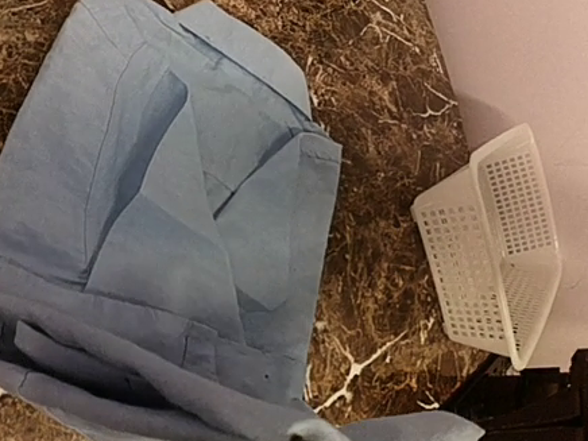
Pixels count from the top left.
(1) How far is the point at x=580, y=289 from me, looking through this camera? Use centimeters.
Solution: Roughly 69.9 centimeters from the viewpoint.
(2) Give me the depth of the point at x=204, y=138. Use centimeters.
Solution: Roughly 33.3 centimeters.
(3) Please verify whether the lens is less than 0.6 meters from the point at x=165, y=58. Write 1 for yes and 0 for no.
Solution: 1
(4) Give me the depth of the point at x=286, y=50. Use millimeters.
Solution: I'd say 434 millimeters.
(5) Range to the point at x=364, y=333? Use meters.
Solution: I'd say 0.446 meters.
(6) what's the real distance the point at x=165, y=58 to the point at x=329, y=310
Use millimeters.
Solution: About 256 millimeters apart.
